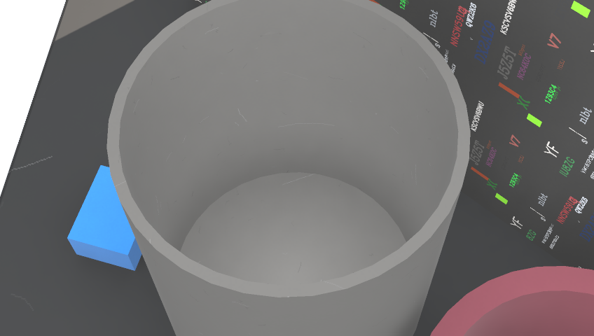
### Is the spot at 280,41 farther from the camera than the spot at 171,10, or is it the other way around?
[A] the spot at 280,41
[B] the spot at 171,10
B

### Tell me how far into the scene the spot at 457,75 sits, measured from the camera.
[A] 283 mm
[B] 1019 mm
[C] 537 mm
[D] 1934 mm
A

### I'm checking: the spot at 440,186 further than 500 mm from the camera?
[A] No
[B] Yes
A

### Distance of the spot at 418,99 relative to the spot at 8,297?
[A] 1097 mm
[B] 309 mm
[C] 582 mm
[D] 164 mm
D

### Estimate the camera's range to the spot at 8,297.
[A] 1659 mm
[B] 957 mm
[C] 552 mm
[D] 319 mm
D

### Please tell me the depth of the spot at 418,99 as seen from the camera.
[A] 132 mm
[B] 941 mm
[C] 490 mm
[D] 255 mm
D

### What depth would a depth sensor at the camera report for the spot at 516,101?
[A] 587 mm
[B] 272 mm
B

